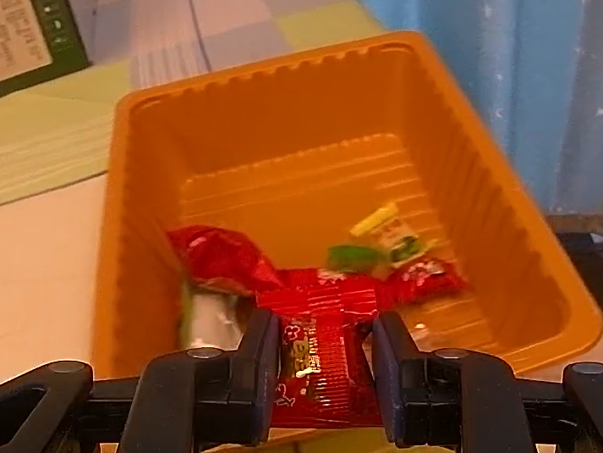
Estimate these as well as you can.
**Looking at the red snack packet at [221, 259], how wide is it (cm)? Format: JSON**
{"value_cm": 3.4}

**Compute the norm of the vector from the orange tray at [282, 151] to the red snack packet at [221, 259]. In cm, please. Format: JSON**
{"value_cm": 14.2}

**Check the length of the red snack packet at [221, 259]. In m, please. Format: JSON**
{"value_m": 0.058}

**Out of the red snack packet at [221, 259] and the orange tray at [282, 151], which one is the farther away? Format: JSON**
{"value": "orange tray"}

